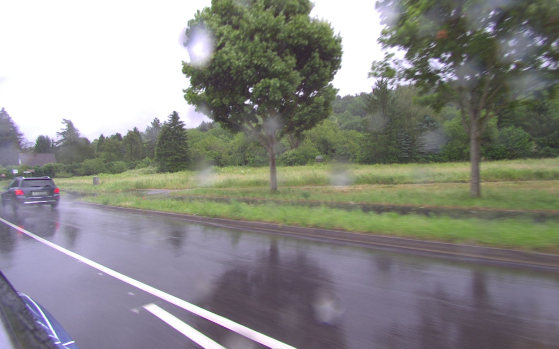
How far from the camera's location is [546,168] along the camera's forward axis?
20190mm

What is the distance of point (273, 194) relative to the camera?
1595cm

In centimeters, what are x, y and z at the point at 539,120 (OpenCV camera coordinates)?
(4298, -845, 4724)

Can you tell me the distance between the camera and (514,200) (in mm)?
10021

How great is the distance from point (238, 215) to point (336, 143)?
207ft

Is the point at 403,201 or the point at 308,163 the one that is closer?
the point at 403,201

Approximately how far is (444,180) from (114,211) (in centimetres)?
2044

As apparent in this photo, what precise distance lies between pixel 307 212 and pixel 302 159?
186 ft

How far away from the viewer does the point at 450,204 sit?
9.76m

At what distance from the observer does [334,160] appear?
70.1m

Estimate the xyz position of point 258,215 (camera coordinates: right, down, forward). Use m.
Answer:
(-0.49, 1.22, 8.70)

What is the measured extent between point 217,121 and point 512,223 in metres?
14.7

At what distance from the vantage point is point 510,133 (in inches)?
1856

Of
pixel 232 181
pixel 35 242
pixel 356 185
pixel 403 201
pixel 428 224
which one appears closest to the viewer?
pixel 428 224

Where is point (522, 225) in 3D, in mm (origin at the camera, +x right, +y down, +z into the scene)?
(4677, 963, 5487)

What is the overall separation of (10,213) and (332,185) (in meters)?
18.7

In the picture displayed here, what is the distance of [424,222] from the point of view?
19.9ft

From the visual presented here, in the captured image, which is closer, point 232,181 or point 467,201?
point 467,201

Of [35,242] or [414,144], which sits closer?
[35,242]

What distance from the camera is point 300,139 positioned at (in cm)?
1839

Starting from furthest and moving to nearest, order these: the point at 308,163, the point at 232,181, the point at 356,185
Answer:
the point at 308,163
the point at 232,181
the point at 356,185

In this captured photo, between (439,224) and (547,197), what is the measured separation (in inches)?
274

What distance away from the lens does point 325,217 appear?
25.8 feet
